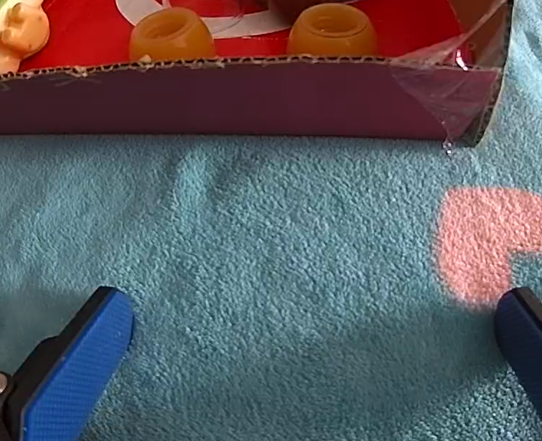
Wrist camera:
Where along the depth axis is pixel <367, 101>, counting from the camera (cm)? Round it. 12 cm.
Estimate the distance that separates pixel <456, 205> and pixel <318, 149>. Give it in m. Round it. 0.05 m.
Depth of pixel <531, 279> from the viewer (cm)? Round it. 11 cm.
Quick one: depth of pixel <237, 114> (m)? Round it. 0.14 m.
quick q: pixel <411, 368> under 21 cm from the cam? Yep.
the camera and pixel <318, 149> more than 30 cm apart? Nope.
